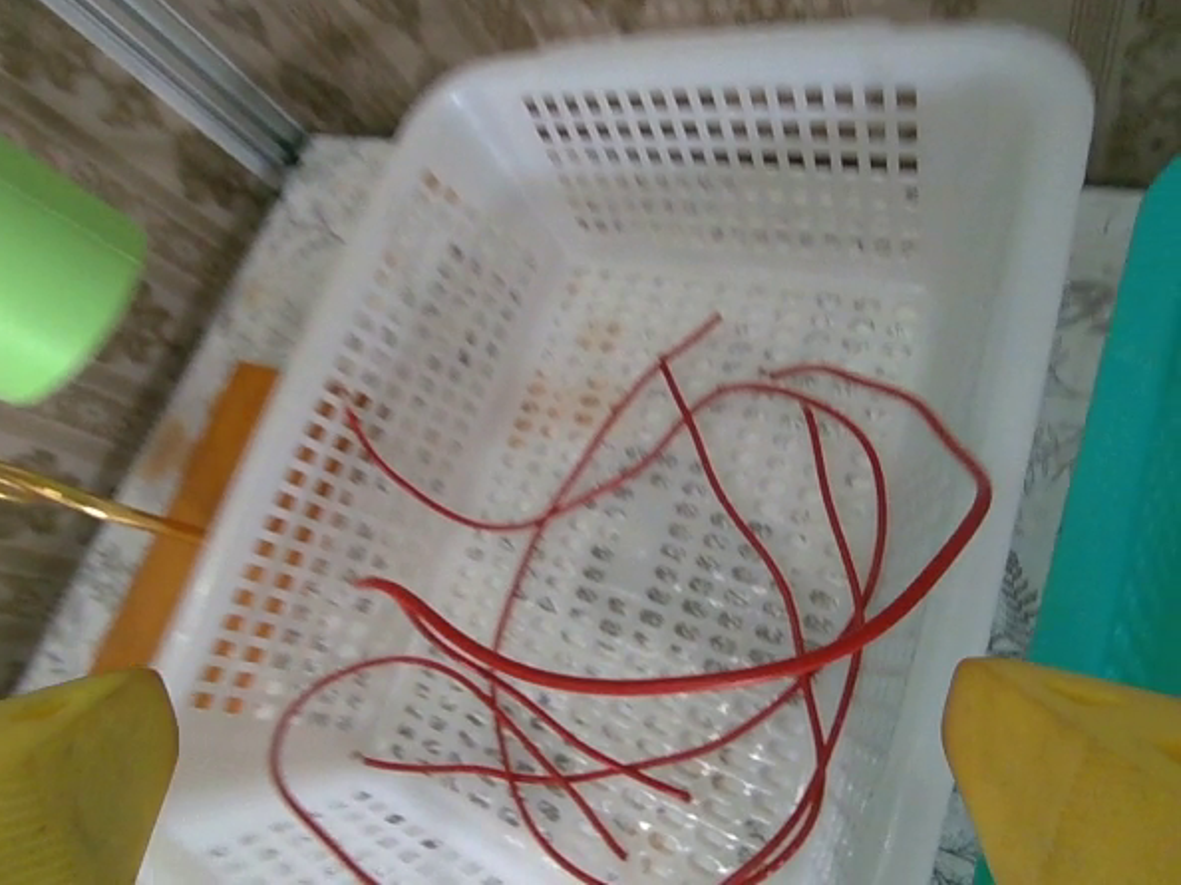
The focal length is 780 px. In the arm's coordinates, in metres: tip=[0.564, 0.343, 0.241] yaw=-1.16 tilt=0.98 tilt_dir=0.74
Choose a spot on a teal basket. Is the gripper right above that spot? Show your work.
Teal basket: at (1108, 625)
Where the gripper would land: (825, 755)
Gap right in the image ≈ 0.078 m
Gap up in the image ≈ 0.021 m
Image right, in the arm's axes = (cos(yaw), sin(yaw)) = (cos(-1.16), sin(-1.16)) = (0.399, -0.917)
Image up, in the arm's axes = (-sin(yaw), cos(yaw)) = (0.917, 0.399)
Move = gap right × image right + gap up × image up = 0.078 × (0.399, -0.917) + 0.021 × (0.917, 0.399) = (0.050, -0.063) m
New position = tip + move = (0.564, 0.343) + (0.050, -0.063) = (0.614, 0.280) m
Distance to move = √(0.050² + (-0.063)²) = 0.080 m
Lined up (within 0.02 m)? 0.080 ≥ 0.02, so no
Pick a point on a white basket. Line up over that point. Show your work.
White basket: at (851, 189)
Where the gripper would land: (825, 755)
Gap right in the image ≈ 0.050 m
Gap up in the image ≈ 0.200 m
Image right, in the arm's axes = (cos(yaw), sin(yaw)) = (cos(-1.16), sin(-1.16)) = (0.399, -0.917)
Image up, in the arm's axes = (-sin(yaw), cos(yaw)) = (0.917, 0.399)
Move = gap right × image right + gap up × image up = 0.050 × (0.399, -0.917) + 0.200 × (0.917, 0.399) = (0.203, 0.034) m
New position = tip + move = (0.564, 0.343) + (0.203, 0.034) = (0.767, 0.377) m
Distance to move = √(0.203² + 0.034²) = 0.206 m
Lined up before moving (within 0.02 m)? 0.206 ≥ 0.02, so no
